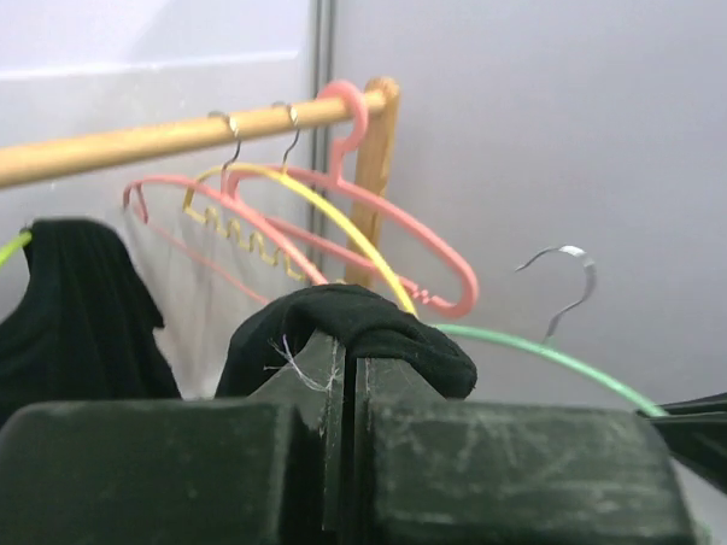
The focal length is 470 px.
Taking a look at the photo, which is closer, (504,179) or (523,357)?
(504,179)

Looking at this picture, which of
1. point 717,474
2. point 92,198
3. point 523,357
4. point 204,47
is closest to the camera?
point 717,474

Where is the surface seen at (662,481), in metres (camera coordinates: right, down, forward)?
(0.020, 0.014, 0.032)

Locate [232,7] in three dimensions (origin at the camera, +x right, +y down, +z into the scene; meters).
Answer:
(-0.184, -0.370, 0.650)

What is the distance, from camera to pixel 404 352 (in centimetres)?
10.6

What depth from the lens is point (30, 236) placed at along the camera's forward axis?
0.392 meters

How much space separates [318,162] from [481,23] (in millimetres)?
367

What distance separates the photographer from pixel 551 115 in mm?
638

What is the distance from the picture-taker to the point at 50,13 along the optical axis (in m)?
0.492

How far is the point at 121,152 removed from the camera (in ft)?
1.223

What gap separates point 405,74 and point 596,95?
11.24 inches

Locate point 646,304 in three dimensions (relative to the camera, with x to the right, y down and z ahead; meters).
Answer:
(0.392, 0.044, 0.656)

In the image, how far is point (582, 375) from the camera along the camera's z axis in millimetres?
753

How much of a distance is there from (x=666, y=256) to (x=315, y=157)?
58.6 cm

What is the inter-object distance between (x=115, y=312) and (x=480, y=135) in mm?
549

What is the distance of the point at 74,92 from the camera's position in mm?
538

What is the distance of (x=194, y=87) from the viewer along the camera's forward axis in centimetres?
65.3

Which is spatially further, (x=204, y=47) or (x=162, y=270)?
(x=162, y=270)

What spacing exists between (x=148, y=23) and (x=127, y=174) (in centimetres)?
18.9

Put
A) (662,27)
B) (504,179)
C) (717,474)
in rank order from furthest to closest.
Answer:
(504,179)
(662,27)
(717,474)

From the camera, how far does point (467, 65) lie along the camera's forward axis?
2.231 feet

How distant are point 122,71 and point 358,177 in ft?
1.054

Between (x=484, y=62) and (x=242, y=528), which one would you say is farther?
(x=484, y=62)
